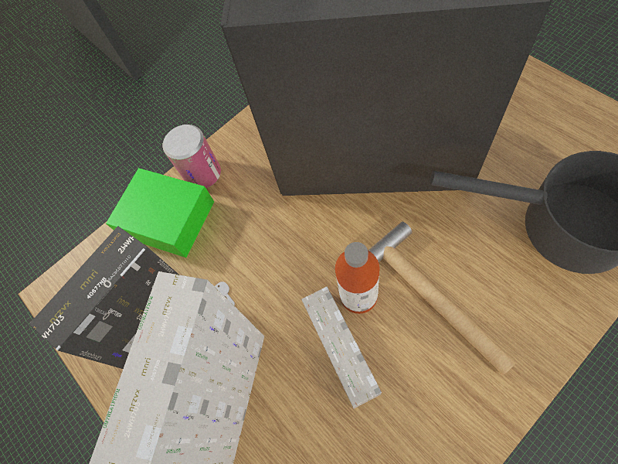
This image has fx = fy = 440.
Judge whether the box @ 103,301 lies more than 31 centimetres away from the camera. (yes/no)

yes

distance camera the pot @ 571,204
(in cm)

74.7

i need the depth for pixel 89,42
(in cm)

203.6

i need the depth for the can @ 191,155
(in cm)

75.8

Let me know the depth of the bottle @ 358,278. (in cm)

58.6

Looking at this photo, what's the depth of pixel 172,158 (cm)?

76.0

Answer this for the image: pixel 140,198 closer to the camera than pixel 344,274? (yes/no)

no

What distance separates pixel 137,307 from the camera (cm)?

63.5

